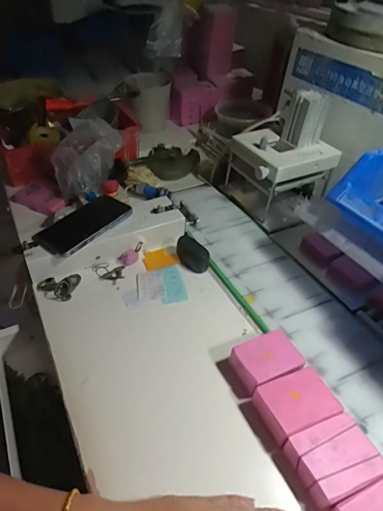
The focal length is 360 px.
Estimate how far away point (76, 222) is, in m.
0.561
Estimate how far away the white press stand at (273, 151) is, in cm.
63.0
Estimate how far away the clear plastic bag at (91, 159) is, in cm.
64.6
